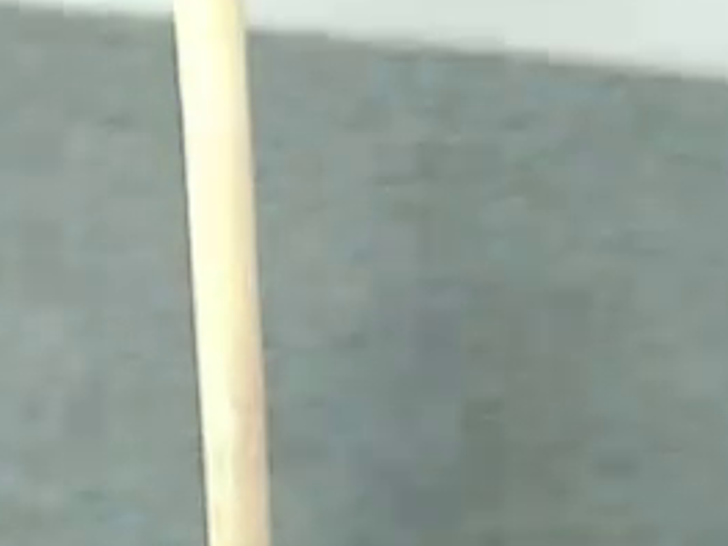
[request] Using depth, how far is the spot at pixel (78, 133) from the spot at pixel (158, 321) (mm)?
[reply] Looks like 69 millimetres.
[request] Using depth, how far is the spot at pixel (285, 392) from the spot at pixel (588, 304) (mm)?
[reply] Looks like 102 millimetres.
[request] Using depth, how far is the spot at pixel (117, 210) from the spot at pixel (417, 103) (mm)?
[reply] Looks like 106 millimetres.
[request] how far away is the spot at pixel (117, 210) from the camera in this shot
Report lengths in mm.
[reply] That's 383 millimetres.
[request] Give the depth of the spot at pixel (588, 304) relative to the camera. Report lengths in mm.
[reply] About 396 millimetres from the camera.
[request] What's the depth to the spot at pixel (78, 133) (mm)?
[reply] Its depth is about 394 millimetres.
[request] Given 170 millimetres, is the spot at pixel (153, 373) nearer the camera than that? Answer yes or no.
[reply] No.
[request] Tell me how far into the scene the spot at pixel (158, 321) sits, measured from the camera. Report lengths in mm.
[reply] Depth: 369 millimetres.
